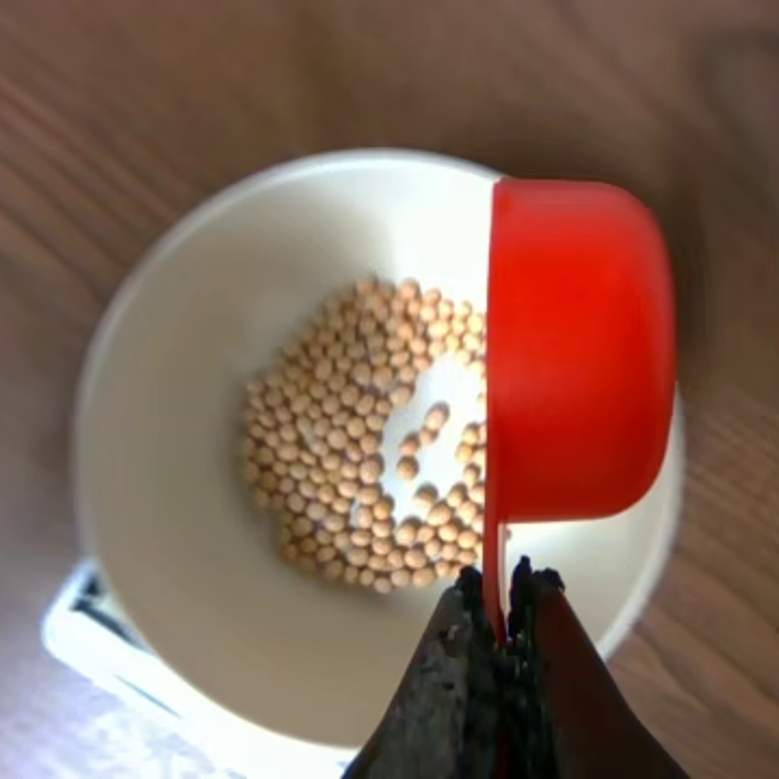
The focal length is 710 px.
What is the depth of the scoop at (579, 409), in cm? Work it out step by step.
True size ≈ 2.6 cm
Edges: (488, 408), (672, 411)
Size in the image = √((672 - 488)² + (411 - 408)²) = 184 px
Depth = focal length · true size / size in the image = 710 · 2.6 / 184 = 10.0 cm
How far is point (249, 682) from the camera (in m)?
0.202
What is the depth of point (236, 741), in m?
0.276
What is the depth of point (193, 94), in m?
0.295
